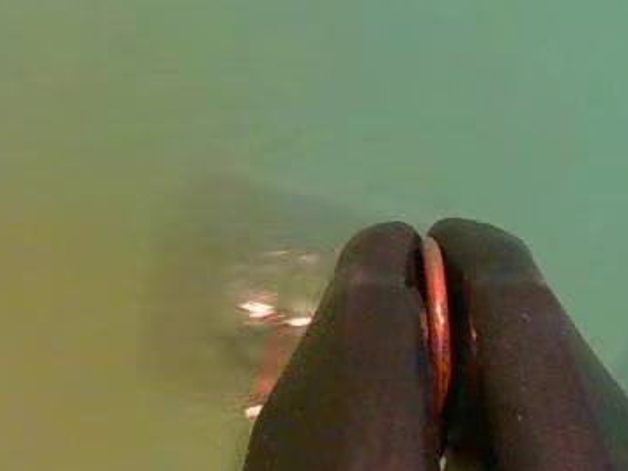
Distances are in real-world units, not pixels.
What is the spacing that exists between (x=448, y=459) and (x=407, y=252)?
0.91 inches

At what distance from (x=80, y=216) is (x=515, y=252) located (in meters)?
0.09

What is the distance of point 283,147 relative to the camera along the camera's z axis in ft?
0.42

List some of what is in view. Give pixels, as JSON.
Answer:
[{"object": "thin key ring", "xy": [434, 317]}]

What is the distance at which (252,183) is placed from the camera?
13.2 centimetres

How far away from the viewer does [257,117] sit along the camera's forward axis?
0.409 feet

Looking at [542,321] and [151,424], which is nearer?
[542,321]

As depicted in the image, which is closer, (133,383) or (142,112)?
(142,112)

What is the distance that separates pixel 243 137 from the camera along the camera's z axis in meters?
0.13

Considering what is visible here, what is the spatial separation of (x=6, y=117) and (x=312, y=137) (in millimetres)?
52

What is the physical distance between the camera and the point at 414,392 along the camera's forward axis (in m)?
0.06

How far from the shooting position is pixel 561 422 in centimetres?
6.1

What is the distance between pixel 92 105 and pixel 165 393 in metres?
0.07

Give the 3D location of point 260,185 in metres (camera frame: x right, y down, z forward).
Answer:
(-0.009, -0.009, 0.132)

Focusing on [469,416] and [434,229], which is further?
[434,229]

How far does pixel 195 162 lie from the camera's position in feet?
0.42

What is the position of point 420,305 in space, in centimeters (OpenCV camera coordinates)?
(1.1, 0.7, 7.6)

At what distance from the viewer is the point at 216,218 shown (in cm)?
13.6
